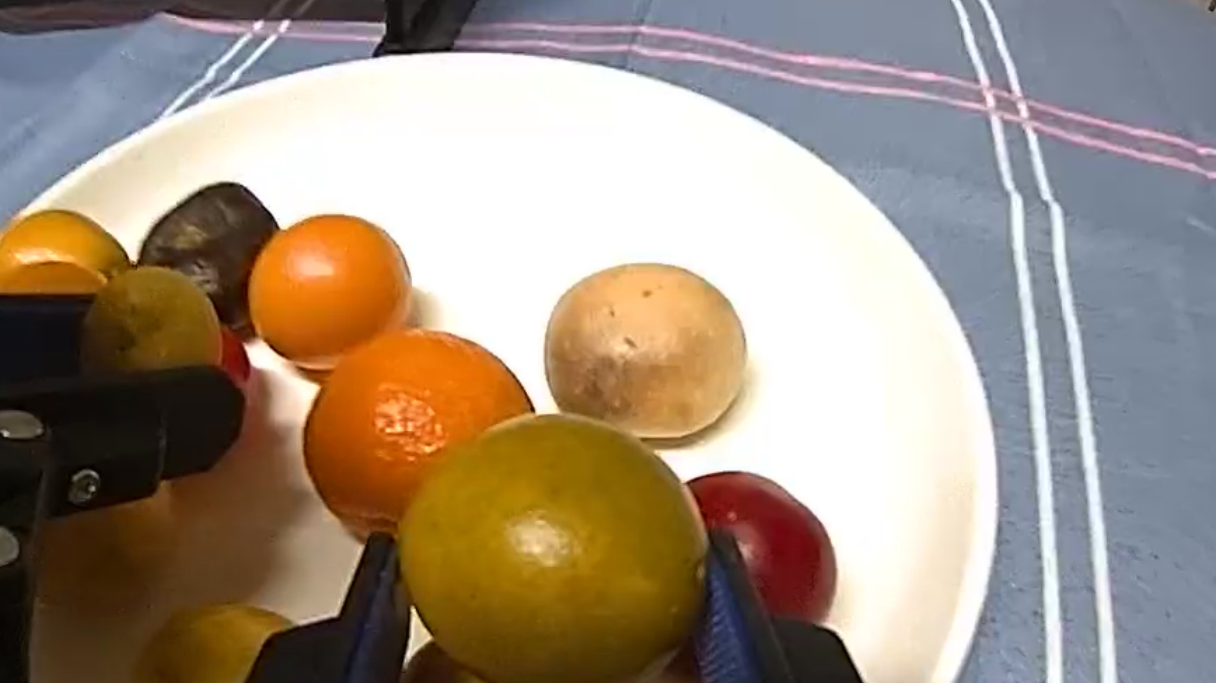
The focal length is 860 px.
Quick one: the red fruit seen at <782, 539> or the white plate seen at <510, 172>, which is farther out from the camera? Of the pair the white plate seen at <510, 172> and the red fruit seen at <782, 539>, the one farther out is the white plate.
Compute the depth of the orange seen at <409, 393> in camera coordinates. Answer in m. The camera sees the orange seen at <409, 393> at a depth of 0.151 m.
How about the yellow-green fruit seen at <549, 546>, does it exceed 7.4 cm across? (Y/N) N
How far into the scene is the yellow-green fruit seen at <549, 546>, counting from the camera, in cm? Looking through the camera, the yellow-green fruit seen at <549, 546> is about 9.8 cm away.
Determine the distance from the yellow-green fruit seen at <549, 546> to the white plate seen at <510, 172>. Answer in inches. The vector from the yellow-green fruit seen at <549, 546> to the white plate seen at <510, 172> has a length of 6.7 in.
